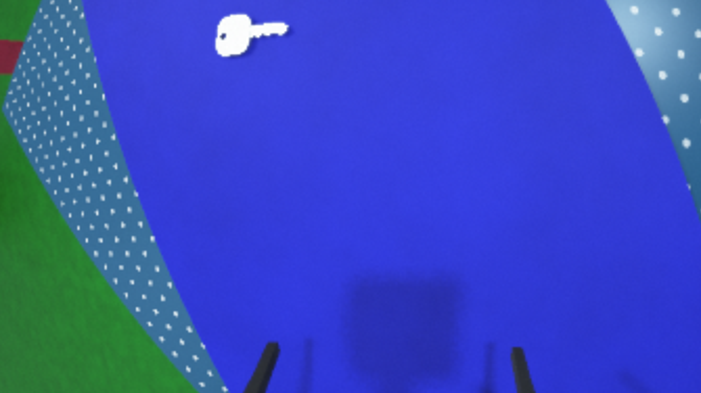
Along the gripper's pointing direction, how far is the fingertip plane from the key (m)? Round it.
I'd say 0.10 m.
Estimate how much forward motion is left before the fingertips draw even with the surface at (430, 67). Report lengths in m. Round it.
0.08 m.
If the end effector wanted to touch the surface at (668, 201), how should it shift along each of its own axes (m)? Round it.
It needs 0.10 m to the right, 0.03 m up and 0.04 m forward.
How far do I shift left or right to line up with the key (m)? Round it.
Should be 0.07 m to the left.
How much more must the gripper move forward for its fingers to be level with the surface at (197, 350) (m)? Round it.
0.07 m.
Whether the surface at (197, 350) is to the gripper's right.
no
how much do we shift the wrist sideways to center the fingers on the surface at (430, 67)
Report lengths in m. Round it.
Probably 0.01 m to the right.
